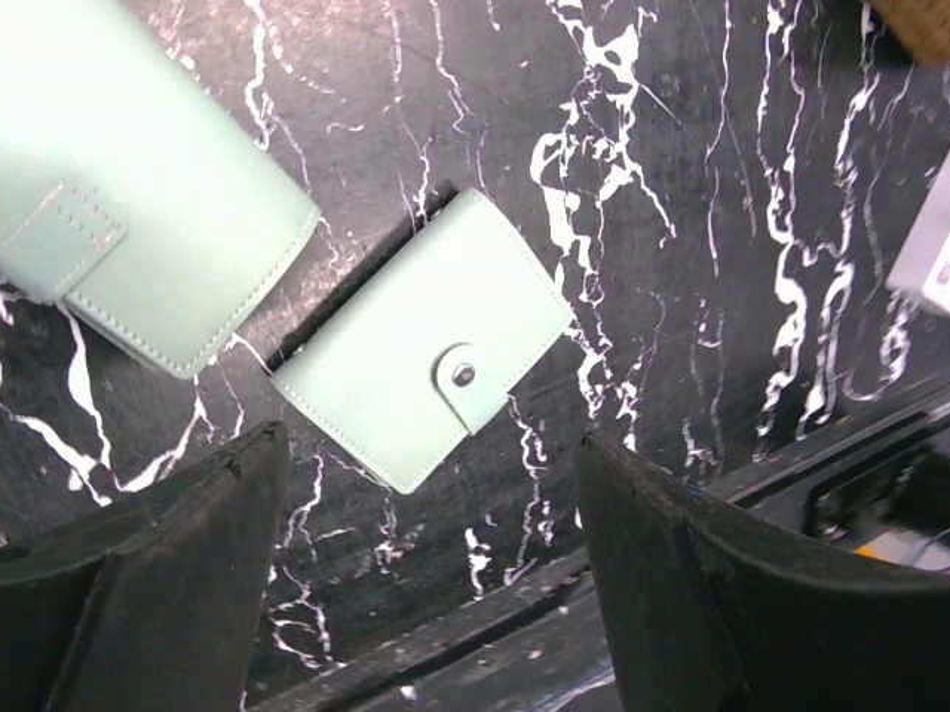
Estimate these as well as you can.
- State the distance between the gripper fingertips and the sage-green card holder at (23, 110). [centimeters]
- About 13.0 centimetres.
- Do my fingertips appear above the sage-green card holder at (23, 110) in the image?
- No.
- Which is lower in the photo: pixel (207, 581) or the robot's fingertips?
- Pixel (207, 581).
